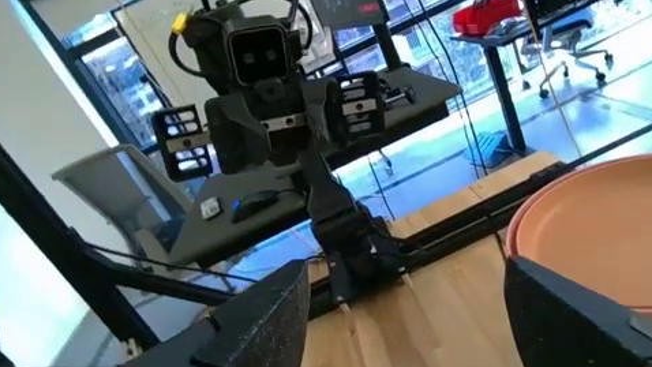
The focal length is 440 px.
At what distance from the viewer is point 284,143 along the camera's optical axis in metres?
0.377

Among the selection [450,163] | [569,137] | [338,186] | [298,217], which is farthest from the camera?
[450,163]

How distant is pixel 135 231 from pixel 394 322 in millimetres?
1784

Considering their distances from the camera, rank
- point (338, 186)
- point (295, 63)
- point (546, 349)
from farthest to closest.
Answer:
point (338, 186) > point (295, 63) > point (546, 349)

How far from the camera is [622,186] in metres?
0.378

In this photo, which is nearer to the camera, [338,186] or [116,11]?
[338,186]

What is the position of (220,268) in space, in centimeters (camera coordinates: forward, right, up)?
(105.4, -24.5, -19.9)

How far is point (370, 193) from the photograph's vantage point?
3.036 m

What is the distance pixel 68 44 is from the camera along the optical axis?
3.270 meters

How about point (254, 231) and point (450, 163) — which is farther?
point (450, 163)

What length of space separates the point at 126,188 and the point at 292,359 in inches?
82.09

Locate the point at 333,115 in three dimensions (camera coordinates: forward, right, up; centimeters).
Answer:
(38.0, 0.7, 5.8)

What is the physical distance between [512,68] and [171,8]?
2.489m

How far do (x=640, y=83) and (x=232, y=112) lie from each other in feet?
10.823

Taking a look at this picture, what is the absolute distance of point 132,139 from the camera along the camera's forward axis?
3484 millimetres

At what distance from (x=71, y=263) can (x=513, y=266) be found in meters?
0.683

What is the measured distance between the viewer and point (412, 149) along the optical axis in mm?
3350

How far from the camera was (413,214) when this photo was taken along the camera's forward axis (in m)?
0.840

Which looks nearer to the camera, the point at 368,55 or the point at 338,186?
the point at 338,186

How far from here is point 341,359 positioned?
1.959ft

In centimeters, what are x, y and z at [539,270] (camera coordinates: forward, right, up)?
(9.1, 4.6, -1.9)

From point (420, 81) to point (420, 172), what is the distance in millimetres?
1895

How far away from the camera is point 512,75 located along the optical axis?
3.380m
